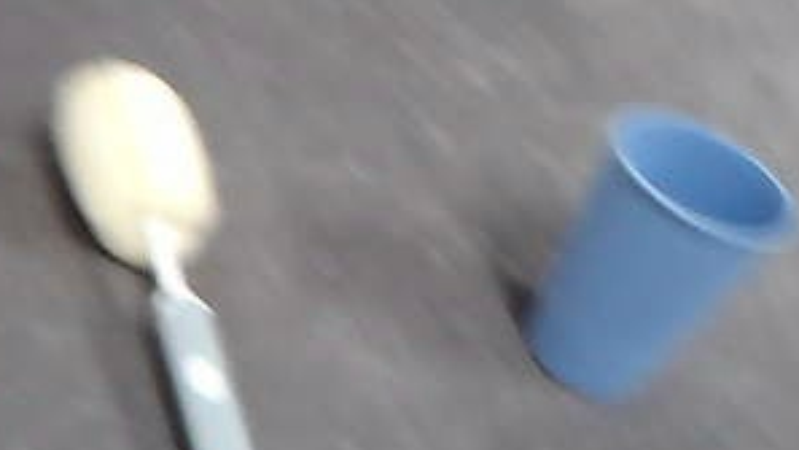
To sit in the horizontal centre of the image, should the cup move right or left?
left
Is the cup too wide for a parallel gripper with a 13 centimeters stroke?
no
